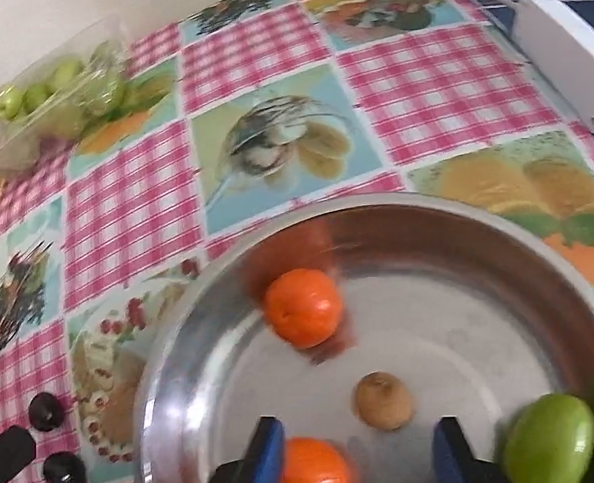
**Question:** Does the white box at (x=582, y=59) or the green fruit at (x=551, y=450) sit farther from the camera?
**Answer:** The white box.

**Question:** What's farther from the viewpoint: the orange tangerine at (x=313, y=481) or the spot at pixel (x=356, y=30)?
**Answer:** The spot at pixel (x=356, y=30).

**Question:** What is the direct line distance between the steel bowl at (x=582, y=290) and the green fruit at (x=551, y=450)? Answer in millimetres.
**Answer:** 70 mm.

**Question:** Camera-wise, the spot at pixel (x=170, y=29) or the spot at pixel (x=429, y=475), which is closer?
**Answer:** The spot at pixel (x=429, y=475).

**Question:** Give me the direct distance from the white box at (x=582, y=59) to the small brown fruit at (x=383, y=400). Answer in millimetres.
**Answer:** 243 mm.

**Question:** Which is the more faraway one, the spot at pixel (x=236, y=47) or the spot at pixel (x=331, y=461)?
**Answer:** The spot at pixel (x=236, y=47).

